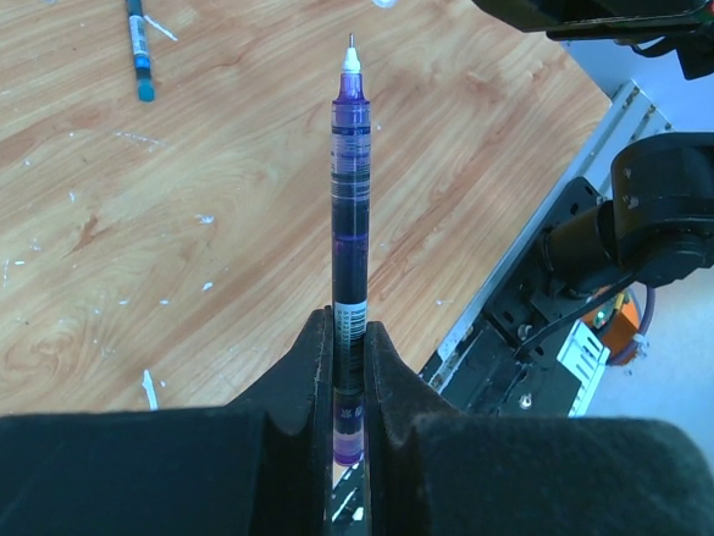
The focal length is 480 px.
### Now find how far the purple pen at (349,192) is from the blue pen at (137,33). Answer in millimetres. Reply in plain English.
Measured point to point, the blue pen at (137,33) and the purple pen at (349,192) are 273 millimetres apart.

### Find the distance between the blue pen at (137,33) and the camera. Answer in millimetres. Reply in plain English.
The range from the camera to the blue pen at (137,33) is 306 millimetres.

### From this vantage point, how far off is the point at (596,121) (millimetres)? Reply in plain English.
The point at (596,121) lies at roughly 516 millimetres from the camera.

